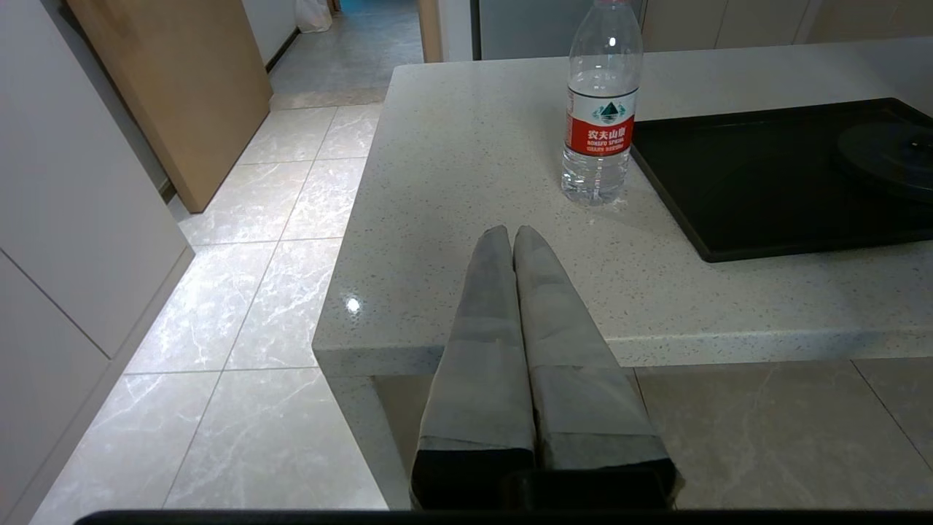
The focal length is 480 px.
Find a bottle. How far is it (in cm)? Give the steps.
Location: (603, 77)
Edge pixels: (569, 99), (634, 103)
Apparent size = sqrt((634 - 569)^2 + (103 - 99)^2) = 65 px
Real size: about 6.0 cm
Distance = focal length * real size / apparent size = 480 * 6.0 / 65 = 44.3 cm
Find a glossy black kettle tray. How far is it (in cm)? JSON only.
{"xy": [756, 190], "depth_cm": 51.3}
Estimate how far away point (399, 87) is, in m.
0.79
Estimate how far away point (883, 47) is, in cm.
76.8
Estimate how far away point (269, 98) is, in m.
2.88
